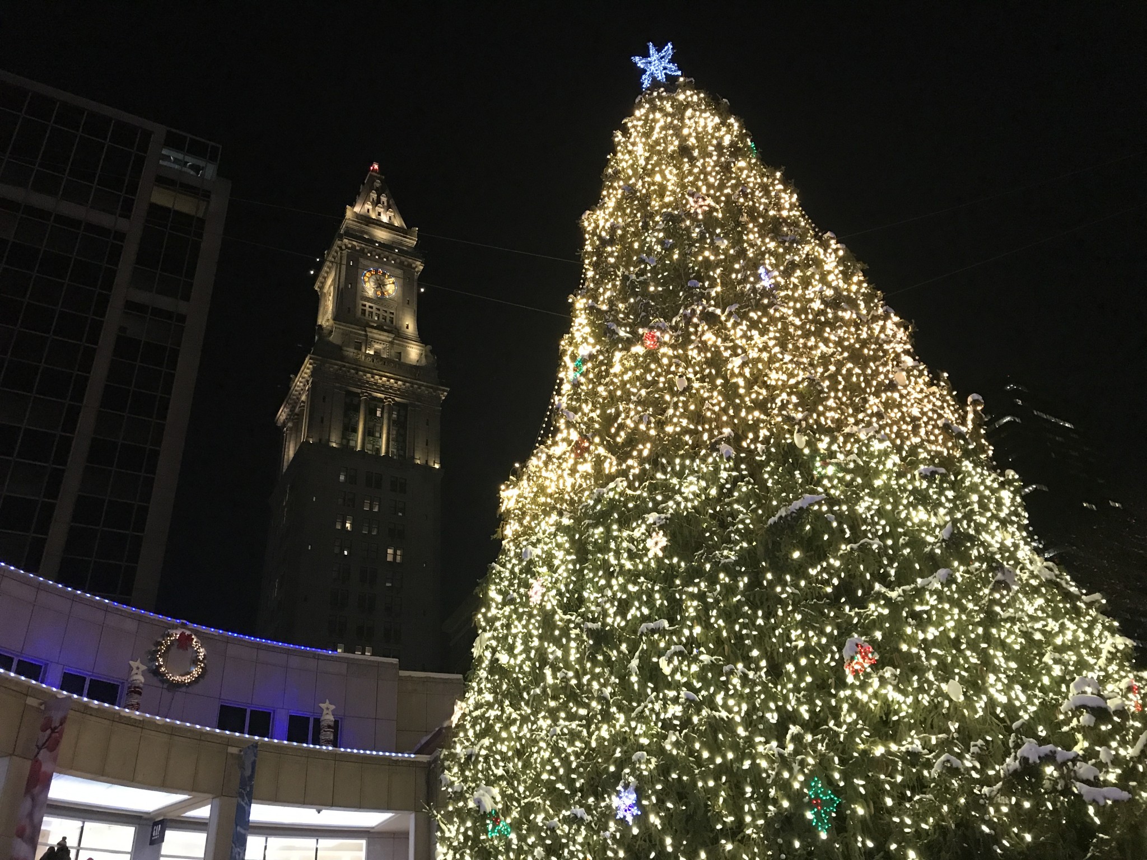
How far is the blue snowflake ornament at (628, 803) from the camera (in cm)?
786.7
